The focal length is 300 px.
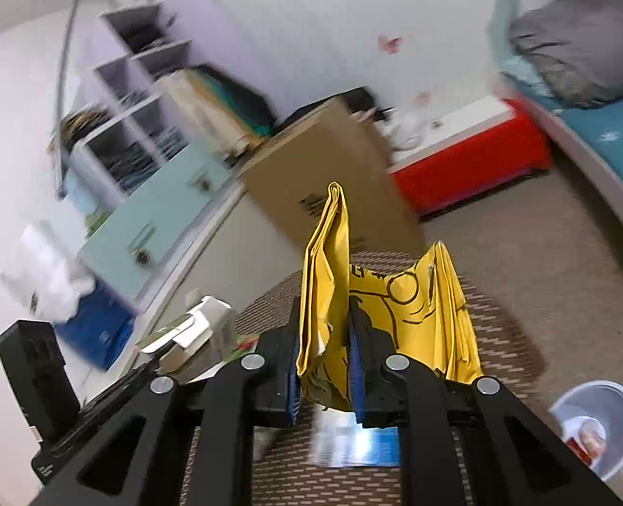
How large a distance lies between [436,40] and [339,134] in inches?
33.17

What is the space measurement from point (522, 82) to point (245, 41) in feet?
4.778

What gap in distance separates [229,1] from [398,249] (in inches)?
64.03

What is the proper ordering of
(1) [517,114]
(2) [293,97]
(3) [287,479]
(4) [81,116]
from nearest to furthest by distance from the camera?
(3) [287,479], (4) [81,116], (1) [517,114], (2) [293,97]

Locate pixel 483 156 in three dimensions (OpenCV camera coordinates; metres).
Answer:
(0.789, -0.437, 1.152)

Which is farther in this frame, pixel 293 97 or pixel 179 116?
pixel 293 97

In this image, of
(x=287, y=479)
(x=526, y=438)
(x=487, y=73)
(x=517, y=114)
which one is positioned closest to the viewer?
(x=526, y=438)

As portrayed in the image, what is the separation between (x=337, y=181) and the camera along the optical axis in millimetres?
1064

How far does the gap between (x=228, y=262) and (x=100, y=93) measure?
89.7 centimetres

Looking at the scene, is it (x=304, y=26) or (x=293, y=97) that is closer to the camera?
(x=304, y=26)

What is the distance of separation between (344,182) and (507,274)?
2.431ft

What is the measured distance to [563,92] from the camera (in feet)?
2.076

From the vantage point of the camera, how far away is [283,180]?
1102 millimetres

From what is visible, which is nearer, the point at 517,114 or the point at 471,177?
the point at 517,114

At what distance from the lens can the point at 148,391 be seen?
6.5 cm

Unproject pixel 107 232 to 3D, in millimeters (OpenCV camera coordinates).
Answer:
(-656, -53, 791)

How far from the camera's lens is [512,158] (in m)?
1.106

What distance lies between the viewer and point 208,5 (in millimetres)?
1143

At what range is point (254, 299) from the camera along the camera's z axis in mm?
1084

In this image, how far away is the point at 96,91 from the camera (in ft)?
2.769

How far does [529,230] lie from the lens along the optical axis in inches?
39.95

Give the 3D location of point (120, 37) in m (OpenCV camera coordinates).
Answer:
(-1.068, -1.136, 1.035)

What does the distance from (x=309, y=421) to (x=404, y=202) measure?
1.180 meters
